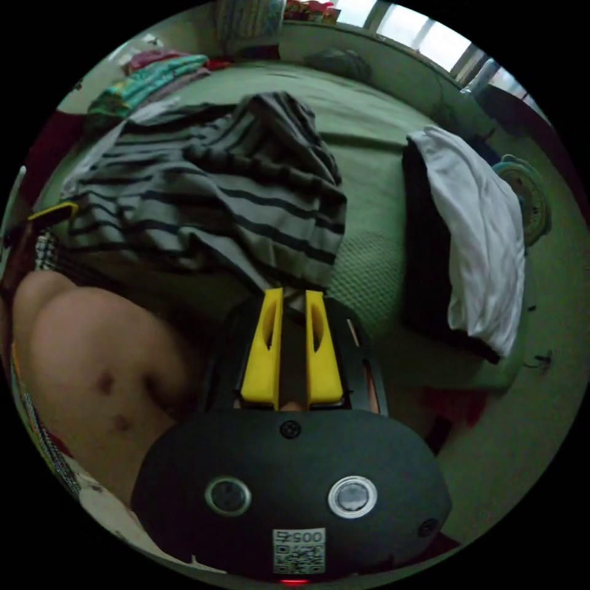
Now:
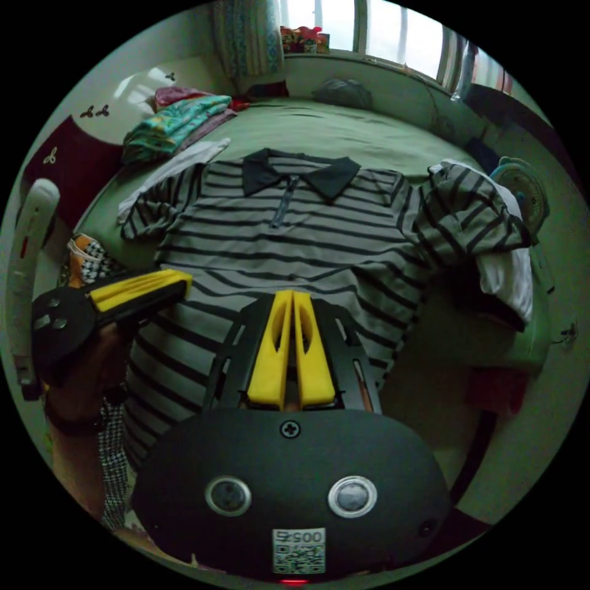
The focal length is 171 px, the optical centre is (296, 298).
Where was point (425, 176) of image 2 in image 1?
[403, 144]
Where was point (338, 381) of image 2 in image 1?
on the gripper
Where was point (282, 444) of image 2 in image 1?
on the gripper
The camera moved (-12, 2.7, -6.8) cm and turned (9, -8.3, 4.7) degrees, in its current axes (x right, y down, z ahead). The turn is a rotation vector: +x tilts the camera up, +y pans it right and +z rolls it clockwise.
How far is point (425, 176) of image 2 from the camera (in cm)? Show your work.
Same point in image 1: (403, 144)
Lens distortion: too large to triangulate
Depth by eye ≈ 30.9 cm
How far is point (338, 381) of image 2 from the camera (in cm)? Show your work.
Same point in image 1: it moves with the camera, so can't triangulate
Depth by eye ≈ 6.4 cm
